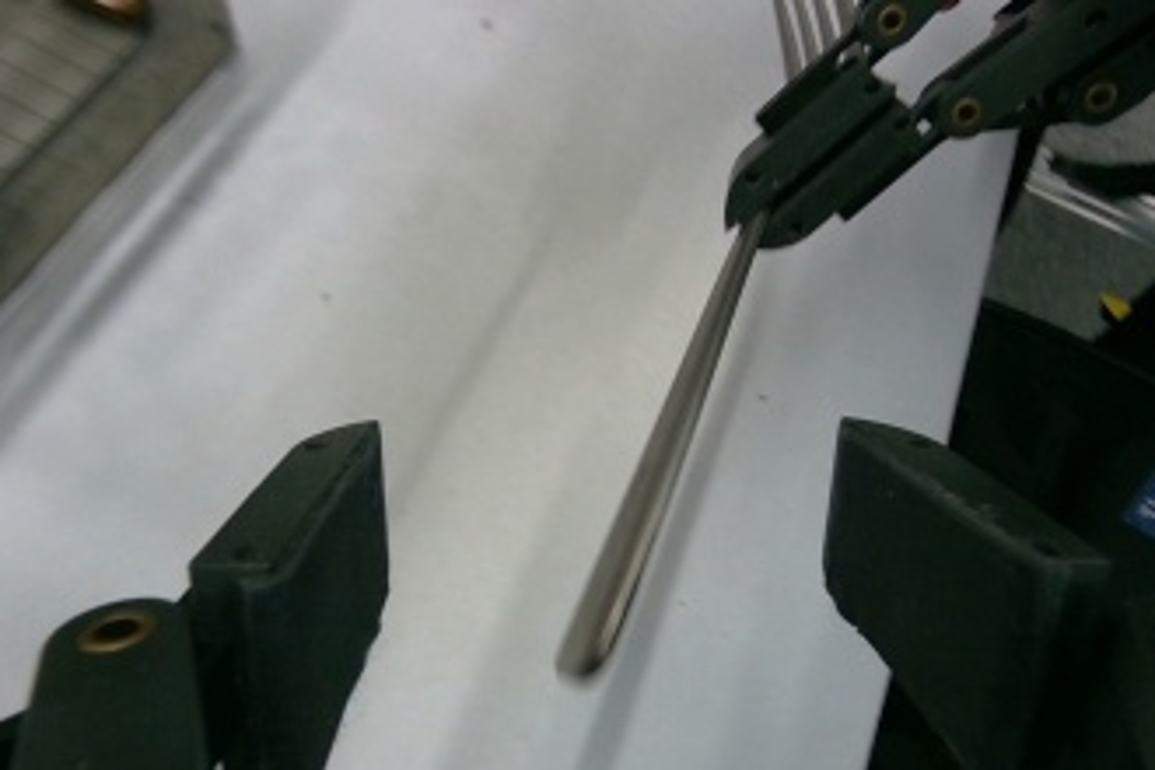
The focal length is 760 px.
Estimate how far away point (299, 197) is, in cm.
23.3
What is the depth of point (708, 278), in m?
0.249
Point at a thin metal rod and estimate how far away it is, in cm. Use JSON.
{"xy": [603, 607], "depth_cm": 20.4}
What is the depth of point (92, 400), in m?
0.203
